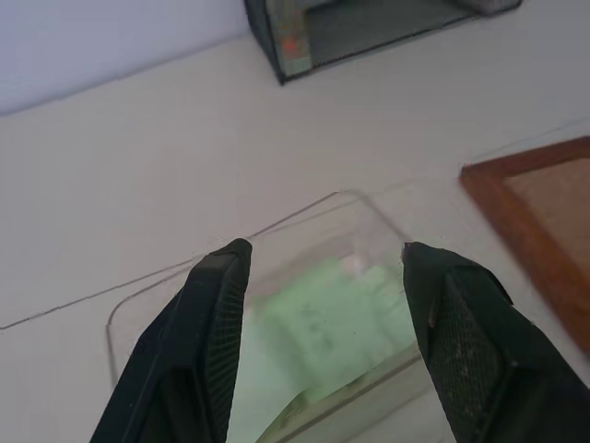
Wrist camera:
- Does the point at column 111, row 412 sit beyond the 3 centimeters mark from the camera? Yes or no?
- Yes
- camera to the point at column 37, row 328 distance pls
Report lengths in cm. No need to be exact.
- Approximately 26 centimeters
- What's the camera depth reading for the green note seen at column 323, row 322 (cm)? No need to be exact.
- Approximately 21 centimeters
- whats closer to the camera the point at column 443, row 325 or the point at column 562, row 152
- The point at column 443, row 325
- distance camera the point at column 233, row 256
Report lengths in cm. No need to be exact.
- Approximately 9 centimeters
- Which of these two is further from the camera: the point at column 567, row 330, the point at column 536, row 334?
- The point at column 567, row 330
